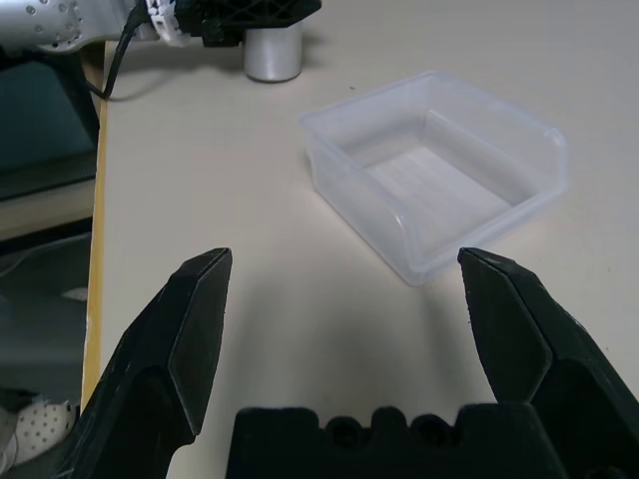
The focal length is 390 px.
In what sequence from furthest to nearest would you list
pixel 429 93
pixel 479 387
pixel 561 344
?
pixel 429 93 → pixel 479 387 → pixel 561 344

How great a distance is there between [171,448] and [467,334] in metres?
0.136

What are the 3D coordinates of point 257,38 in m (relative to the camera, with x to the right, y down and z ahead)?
(-0.048, -0.169, 0.330)

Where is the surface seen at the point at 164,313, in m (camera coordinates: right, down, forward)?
(-0.033, 0.017, 0.087)

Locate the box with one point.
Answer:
(439, 170)

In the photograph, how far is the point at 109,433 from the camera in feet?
0.206

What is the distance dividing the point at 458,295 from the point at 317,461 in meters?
0.152

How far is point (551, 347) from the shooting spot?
7.8 centimetres

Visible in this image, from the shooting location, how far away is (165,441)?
79 mm

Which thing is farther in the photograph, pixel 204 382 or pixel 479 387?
pixel 479 387

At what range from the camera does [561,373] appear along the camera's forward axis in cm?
7.6

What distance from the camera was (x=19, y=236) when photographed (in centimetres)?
122.4

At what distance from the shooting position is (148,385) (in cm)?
7.4

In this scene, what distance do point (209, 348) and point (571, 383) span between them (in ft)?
0.262

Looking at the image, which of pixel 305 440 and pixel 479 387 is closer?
pixel 305 440

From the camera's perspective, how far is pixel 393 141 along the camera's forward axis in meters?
0.260

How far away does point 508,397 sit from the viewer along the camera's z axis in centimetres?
9.1

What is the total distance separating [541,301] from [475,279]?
2.6 cm
